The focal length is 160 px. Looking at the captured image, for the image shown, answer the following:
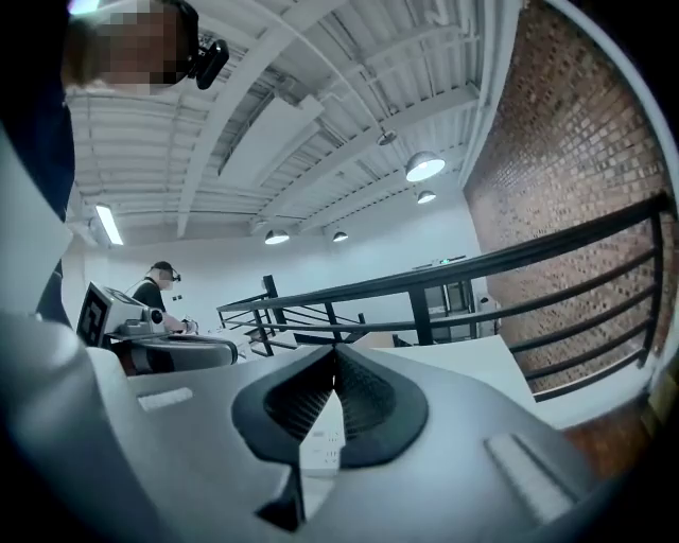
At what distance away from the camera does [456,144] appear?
253.6 centimetres

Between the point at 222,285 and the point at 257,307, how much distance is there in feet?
9.129

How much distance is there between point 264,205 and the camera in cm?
348.7

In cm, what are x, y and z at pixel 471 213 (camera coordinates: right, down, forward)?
(378.7, -151.3, 365.5)

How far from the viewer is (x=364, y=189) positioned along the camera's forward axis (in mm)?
3984

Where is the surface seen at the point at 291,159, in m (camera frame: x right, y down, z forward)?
(-0.763, -1.748, 2.271)

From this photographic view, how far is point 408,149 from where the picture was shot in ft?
8.584

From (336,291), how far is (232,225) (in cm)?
416.1

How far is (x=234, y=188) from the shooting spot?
8.027 feet

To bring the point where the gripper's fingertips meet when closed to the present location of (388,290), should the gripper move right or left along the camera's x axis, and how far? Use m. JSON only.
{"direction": "right", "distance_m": 0.231}

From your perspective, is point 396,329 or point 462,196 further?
point 462,196

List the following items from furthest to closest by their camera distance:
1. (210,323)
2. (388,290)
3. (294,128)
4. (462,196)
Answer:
(462,196), (210,323), (294,128), (388,290)

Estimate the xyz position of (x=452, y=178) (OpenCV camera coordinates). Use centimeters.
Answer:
(340.9, -263.4, 382.8)

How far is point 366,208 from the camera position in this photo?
5.436m

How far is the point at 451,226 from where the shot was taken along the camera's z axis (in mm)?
4078

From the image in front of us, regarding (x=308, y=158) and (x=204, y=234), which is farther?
(x=204, y=234)

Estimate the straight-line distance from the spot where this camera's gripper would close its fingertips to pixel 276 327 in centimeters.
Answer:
135.1

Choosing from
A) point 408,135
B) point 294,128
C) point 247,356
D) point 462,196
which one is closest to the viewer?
point 247,356

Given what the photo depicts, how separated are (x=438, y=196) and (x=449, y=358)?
5.251 m

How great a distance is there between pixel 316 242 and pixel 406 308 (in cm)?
390.8

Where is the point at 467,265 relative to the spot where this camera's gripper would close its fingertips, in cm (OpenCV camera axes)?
(47.7, -5.8, 38.5)

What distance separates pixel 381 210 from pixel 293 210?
2.901 metres

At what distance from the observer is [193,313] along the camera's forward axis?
2695mm

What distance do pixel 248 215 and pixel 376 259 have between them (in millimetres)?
4117

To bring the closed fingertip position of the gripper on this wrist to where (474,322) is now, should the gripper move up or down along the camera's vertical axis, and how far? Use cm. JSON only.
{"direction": "down", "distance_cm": 17.1}

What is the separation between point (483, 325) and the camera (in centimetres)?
331.3

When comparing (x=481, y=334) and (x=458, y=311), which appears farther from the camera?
(x=458, y=311)
